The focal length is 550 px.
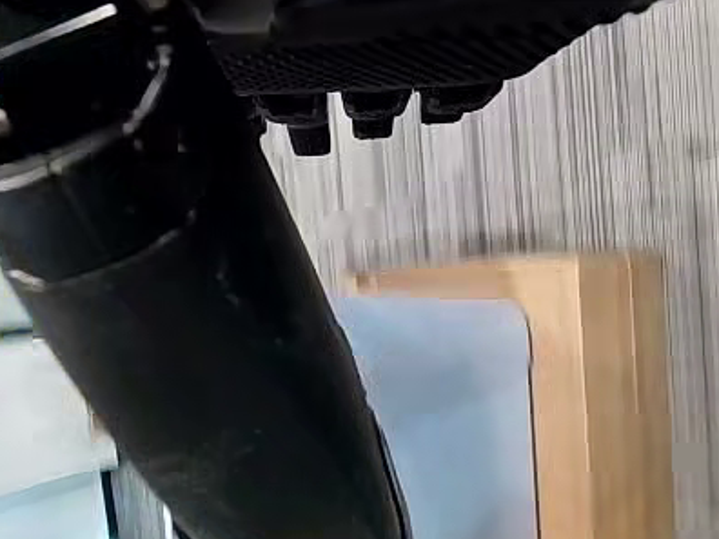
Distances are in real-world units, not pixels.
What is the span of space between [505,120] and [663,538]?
55.6 centimetres

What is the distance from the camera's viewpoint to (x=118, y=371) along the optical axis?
6.4 cm

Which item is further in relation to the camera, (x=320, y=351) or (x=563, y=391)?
(x=563, y=391)

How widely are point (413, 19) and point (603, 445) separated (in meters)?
0.58

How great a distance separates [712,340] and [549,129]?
1.062 feet

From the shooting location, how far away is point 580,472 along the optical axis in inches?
21.72

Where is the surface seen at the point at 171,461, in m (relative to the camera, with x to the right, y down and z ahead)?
(-0.025, 0.026, 0.071)

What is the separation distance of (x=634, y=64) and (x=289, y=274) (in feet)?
2.39

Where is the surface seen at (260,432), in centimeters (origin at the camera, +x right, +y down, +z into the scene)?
(-1.3, 2.2, 7.2)

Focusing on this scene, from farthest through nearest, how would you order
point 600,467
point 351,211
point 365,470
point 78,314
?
point 351,211 → point 600,467 → point 365,470 → point 78,314

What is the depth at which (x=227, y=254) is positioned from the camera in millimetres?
62

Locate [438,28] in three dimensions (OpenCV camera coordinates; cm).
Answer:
(0.9, -2.8, 6.6)

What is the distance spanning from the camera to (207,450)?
0.07 metres

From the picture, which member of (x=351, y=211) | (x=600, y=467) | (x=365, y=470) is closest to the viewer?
(x=365, y=470)

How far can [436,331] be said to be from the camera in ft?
1.67

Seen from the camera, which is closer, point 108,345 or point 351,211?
point 108,345

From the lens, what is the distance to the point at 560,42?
0.239 ft

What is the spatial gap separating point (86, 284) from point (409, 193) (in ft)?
3.04

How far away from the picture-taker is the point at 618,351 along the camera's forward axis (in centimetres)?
58.3

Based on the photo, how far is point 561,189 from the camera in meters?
0.75

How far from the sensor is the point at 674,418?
648 mm

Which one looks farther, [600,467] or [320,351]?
[600,467]
